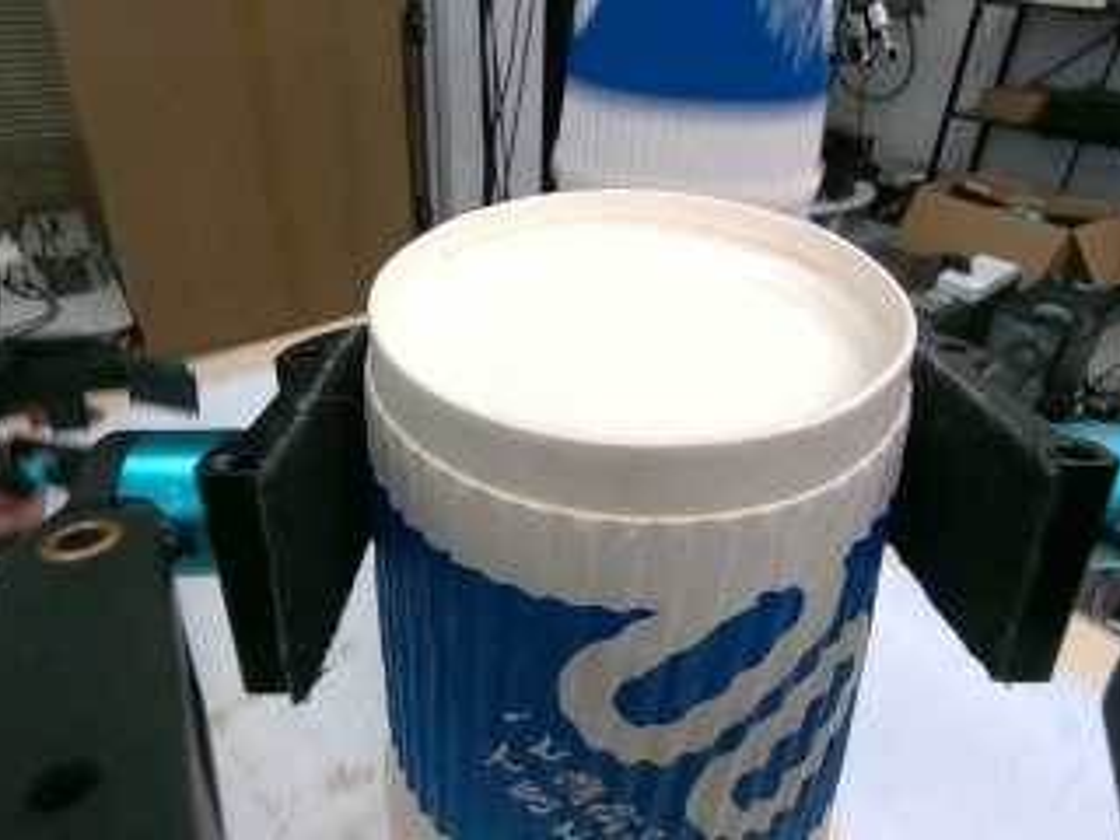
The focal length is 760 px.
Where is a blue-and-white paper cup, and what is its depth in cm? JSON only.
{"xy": [638, 393], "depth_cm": 7.5}
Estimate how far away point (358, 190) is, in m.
2.001
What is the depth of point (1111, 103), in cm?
237.2
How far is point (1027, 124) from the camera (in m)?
2.559
